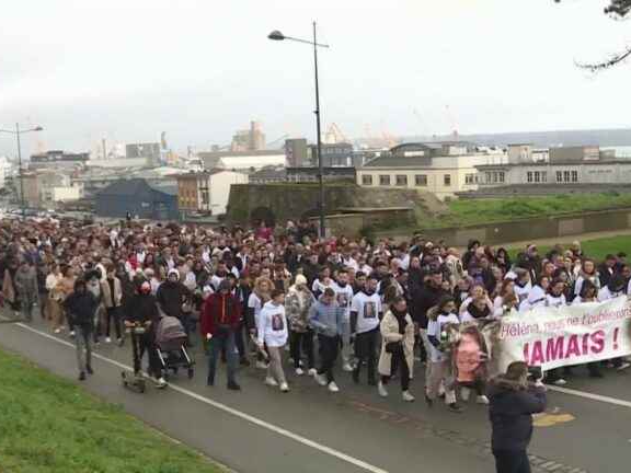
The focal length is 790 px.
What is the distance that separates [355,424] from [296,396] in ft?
5.48

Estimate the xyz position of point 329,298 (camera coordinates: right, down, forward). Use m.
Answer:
(0.22, 0.99, 12.61)

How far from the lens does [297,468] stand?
9.01 meters

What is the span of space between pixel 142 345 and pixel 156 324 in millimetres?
470

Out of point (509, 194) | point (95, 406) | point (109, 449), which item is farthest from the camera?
point (509, 194)

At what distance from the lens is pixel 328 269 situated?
1434 centimetres

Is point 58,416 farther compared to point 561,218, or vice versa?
point 561,218

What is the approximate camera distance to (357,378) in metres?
12.8

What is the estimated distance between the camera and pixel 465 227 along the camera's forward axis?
109 feet

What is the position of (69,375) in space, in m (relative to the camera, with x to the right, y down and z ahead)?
(-4.31, 2.43, 13.61)

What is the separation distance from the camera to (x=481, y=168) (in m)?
76.1

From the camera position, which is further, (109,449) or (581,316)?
(581,316)

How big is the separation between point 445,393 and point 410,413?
0.72 m

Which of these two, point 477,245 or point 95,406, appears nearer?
point 95,406

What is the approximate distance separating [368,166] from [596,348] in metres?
64.1

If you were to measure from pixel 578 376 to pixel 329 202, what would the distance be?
2562cm

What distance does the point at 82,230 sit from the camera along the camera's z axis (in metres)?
29.2

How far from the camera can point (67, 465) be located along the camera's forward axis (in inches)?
282

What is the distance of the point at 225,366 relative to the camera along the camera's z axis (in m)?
14.1

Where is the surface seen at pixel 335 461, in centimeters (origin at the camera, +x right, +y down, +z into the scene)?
(24, 264, 923)

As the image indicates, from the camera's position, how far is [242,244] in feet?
65.8

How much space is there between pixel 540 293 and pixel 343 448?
4.99 metres

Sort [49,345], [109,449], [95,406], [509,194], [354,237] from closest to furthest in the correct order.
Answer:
[109,449] → [95,406] → [49,345] → [354,237] → [509,194]
